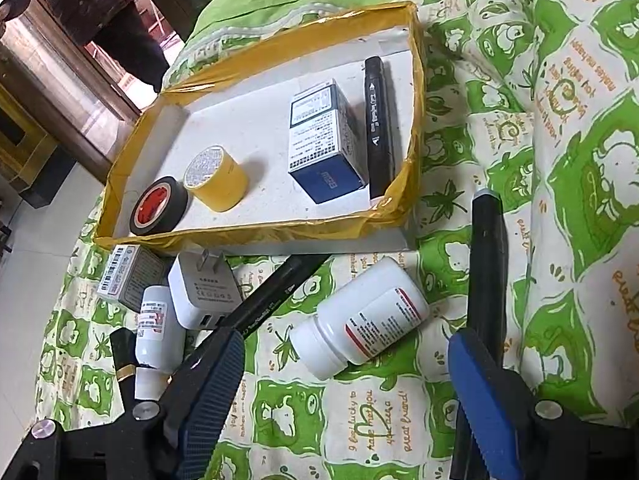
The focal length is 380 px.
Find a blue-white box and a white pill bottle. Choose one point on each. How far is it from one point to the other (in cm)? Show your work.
Blue-white box: pixel (323, 146), depth ≈ 21.0 cm
White pill bottle: pixel (366, 312), depth ≈ 15.9 cm
Offset across the image ≈ 8.6 cm
Depth offset = 21.0 - 15.9 = 5.1 cm
Total distance = √(offset across the image² + depth offset²) = √(8.6² + 5.1²) = 10.0 cm
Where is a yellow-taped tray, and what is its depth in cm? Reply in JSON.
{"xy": [409, 189], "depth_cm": 17.5}
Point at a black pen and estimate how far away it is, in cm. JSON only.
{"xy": [483, 288], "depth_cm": 16.6}
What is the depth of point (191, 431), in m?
0.070
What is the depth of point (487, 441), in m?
0.075
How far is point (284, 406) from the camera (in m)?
0.179
